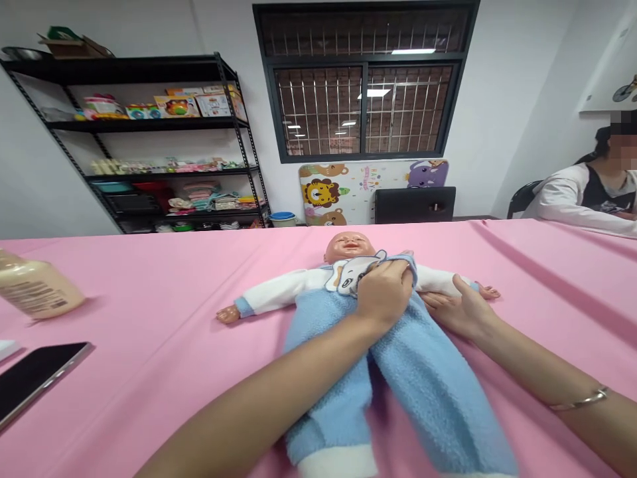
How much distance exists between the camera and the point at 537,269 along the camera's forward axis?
43.9cm

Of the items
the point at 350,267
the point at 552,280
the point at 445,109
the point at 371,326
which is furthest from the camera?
the point at 445,109

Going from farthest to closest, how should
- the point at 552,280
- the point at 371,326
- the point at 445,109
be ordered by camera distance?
the point at 445,109
the point at 552,280
the point at 371,326

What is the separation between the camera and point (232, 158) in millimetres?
2050

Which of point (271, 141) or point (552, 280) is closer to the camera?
point (552, 280)

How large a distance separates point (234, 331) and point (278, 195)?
2.145 m

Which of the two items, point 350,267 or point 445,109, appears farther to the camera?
point 445,109

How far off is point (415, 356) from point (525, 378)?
114 mm

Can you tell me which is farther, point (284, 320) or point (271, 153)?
point (271, 153)

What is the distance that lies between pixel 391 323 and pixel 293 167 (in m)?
2.197

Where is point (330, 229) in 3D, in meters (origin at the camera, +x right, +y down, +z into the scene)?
(0.044, -0.045, 0.758)

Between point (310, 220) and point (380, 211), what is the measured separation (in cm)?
80.0

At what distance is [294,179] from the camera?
218.1cm

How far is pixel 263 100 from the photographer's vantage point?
1.863 meters

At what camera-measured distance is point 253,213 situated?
2274 millimetres

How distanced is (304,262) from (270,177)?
1.975 meters

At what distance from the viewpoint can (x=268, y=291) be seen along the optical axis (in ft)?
1.240

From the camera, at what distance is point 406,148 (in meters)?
2.256

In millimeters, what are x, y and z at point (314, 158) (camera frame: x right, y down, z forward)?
(-41, -1091, 2155)

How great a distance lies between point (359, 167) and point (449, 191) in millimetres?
1096

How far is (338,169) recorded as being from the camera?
6.929 ft

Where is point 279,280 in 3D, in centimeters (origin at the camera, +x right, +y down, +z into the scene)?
(-7.2, 10.3, 39.7)

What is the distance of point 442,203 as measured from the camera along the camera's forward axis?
7.892ft
